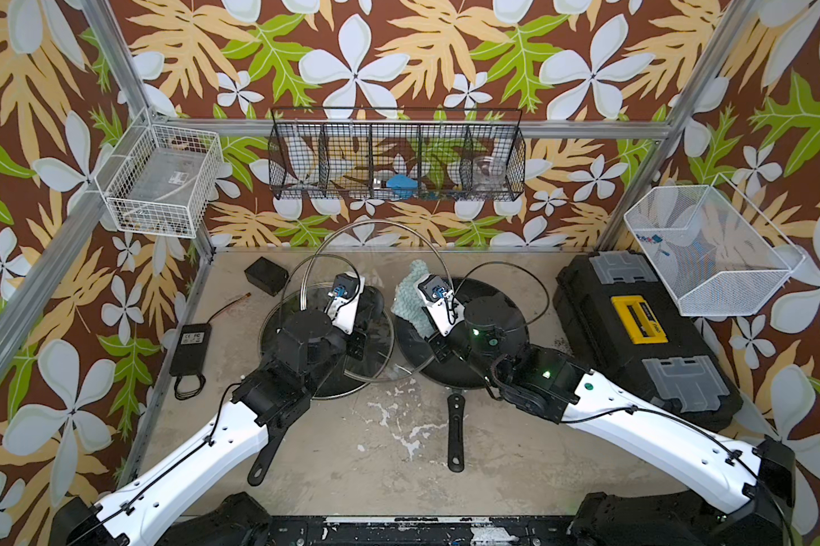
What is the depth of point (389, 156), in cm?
99.3
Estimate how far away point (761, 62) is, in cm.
74.0
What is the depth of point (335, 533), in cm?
77.2
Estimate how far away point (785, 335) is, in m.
0.687
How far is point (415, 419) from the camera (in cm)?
90.9
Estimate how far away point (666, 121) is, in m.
0.952
